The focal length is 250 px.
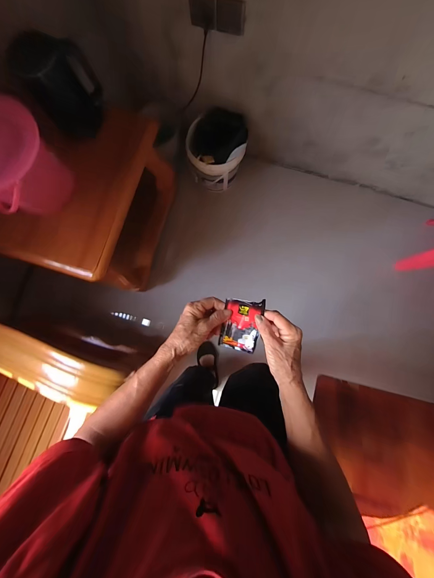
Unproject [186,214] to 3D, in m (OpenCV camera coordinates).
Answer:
(-0.166, -0.411, 1.312)

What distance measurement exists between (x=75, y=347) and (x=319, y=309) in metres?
1.457

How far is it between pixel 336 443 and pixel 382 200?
120.9cm

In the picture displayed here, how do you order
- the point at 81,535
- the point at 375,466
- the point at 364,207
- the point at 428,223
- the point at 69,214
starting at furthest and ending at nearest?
the point at 364,207
the point at 428,223
the point at 69,214
the point at 375,466
the point at 81,535

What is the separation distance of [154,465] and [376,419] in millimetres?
654

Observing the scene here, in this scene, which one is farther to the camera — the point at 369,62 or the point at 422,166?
the point at 422,166

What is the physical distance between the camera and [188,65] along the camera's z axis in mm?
889

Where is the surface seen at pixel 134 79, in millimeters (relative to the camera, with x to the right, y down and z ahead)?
(-326, -834, 935)

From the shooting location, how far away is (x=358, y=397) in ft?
2.239

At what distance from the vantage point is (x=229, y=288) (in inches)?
72.26

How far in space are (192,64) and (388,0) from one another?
610mm

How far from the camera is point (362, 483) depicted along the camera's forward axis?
65.8 centimetres

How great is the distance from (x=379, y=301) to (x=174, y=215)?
1233 millimetres

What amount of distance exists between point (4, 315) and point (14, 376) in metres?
0.624

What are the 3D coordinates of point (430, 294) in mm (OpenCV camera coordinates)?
(1034, 17, 1201)

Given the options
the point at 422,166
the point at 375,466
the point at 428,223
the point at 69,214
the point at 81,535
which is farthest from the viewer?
the point at 428,223

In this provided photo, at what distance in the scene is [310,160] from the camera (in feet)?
4.310

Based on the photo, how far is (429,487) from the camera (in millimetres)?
662

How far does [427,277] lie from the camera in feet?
3.948

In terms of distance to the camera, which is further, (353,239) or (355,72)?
(353,239)

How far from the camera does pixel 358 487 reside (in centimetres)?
65.6

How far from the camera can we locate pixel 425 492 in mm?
661
